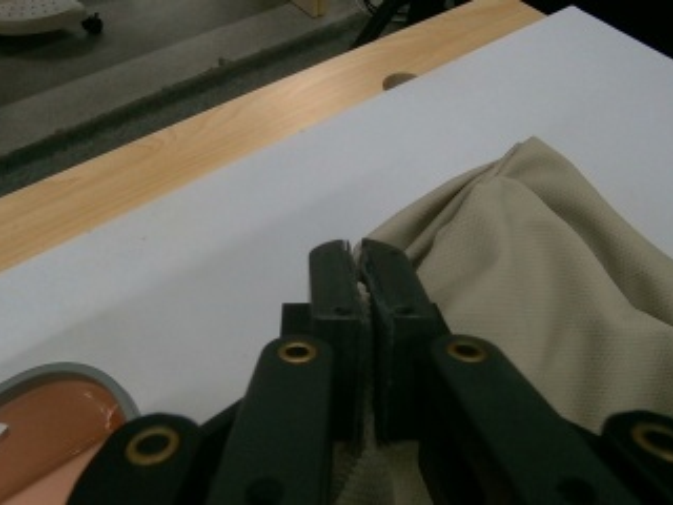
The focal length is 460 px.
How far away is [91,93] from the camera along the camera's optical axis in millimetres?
1333

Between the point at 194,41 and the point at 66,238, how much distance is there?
54.25 inches

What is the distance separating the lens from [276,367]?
0.217ft

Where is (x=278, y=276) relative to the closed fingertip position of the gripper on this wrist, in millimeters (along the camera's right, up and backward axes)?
(-44, -10, -217)

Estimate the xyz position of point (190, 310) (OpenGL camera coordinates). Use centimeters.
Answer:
(-10.2, -4.0, -31.0)

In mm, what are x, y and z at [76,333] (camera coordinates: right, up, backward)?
(-174, -54, -293)

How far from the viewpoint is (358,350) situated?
3.21 inches

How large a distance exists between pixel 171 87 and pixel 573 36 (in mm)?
1175

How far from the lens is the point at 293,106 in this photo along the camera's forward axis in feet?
1.530

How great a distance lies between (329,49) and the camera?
1.550m

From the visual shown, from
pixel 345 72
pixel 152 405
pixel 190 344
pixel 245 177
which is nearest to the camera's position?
pixel 152 405

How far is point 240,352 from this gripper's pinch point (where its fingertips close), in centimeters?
20.2

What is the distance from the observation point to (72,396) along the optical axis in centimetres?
20.7

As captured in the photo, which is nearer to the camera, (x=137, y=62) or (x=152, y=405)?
(x=152, y=405)

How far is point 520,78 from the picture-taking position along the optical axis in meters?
0.483

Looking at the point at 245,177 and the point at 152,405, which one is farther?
the point at 245,177

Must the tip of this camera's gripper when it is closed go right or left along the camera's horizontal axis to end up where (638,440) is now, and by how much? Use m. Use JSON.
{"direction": "right", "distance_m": 0.033}

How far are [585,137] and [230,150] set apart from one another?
332mm

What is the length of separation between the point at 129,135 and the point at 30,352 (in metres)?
1.130

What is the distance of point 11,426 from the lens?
0.202 m

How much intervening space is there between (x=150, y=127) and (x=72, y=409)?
1230mm

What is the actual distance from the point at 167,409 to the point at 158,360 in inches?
1.29

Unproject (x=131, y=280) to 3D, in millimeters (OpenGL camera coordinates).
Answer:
(-148, -20, -318)

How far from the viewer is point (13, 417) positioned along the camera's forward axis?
198mm

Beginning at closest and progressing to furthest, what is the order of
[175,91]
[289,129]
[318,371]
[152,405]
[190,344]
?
[318,371]
[152,405]
[190,344]
[289,129]
[175,91]

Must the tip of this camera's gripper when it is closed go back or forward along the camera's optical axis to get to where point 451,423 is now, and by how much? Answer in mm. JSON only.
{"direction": "back", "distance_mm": 53}

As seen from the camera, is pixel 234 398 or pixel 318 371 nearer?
pixel 318 371
